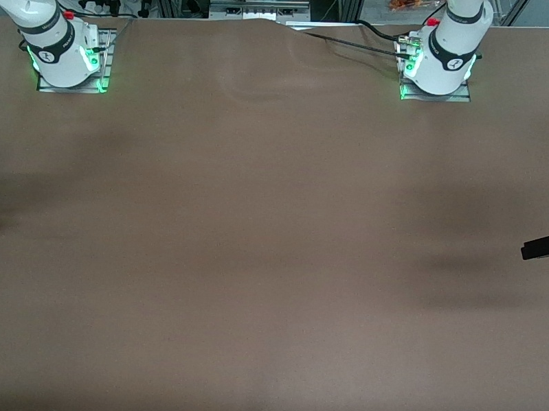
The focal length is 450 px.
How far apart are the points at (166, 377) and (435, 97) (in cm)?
102.8
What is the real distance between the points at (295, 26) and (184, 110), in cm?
40.1
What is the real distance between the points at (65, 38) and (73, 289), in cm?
63.8
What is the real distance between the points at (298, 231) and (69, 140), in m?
0.66
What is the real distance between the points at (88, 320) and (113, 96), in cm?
61.9
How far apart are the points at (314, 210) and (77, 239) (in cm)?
59.5
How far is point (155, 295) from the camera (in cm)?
106.5
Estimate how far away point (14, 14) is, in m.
1.03
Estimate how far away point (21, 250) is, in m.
1.11
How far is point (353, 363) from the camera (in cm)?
101.7
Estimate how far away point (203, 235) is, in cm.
111.8
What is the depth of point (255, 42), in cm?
128.3
